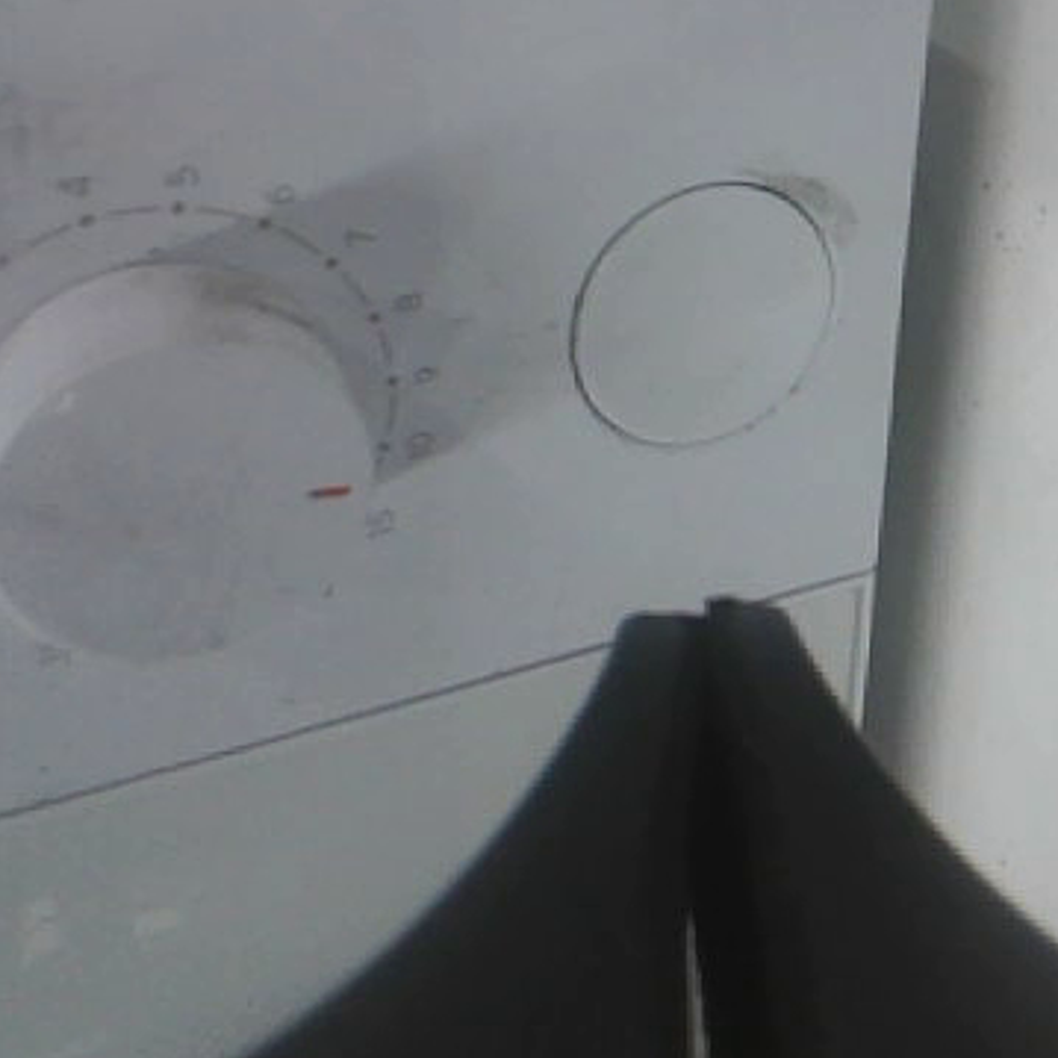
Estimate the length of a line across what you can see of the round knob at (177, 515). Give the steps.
Actual span ≈ 3.9 cm
Edges: (137, 270), (200, 650)
Span in pixels = √((200 − 137)² + (650 − 270)²) = 385 px
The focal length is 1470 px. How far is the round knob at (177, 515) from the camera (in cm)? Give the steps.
Distance = focal length × actual span / span in pixels = 1470 × 3.9 / 385 = 14.9 cm
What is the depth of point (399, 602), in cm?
17.7
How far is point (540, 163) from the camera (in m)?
0.160
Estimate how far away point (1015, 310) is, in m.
0.197
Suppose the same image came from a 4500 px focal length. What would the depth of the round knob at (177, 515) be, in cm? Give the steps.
Distance = focal length × actual span / span in pixels = 4500 × 3.9 / 385 = 45.6 cm
